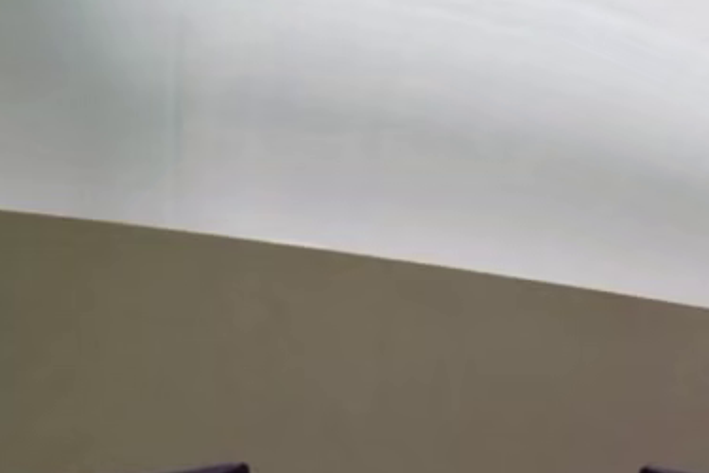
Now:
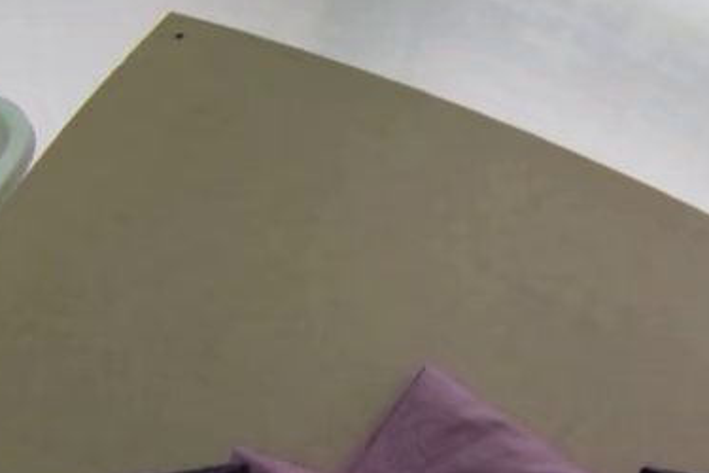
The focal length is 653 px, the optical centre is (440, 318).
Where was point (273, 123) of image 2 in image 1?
[49, 302]
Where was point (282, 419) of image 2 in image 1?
out of view
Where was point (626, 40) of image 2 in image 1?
[346, 137]
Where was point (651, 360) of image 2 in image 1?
[416, 444]
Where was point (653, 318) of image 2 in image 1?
[416, 401]
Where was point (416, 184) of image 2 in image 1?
[177, 330]
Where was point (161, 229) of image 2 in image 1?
out of view
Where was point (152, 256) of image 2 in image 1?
out of view
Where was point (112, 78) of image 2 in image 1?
out of view
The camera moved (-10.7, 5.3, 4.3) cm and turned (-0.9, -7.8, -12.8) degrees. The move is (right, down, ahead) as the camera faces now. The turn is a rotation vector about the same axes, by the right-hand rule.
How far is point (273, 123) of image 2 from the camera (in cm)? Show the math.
Match in image 1: (49, 302)
Lens distortion: too large to triangulate
Depth by eye ~ 40.6 cm
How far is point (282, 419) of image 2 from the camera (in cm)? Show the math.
Match in image 1: out of view, so can't triangulate
Depth by eye ~ 30.9 cm
